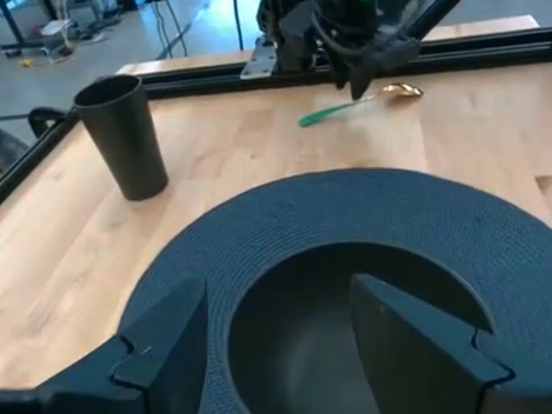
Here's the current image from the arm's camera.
Q: Vertically, in the gripper's view, how far is the bowl at (342, 333) from the jaws' center line?
1. down: 0.133 m
2. up: 0.133 m
A: 1. down: 0.133 m
Q: Is the bowl at (342, 333) left or right of the gripper, and by how much?
1. right: 0.066 m
2. left: 0.066 m
A: 1. right: 0.066 m
Q: If we only count the gripper's forward direction, how far is the bowl at (342, 333) from the fingertips?
1. 0.172 m
2. 0.353 m
3. 0.725 m
4. 0.084 m
A: 1. 0.172 m
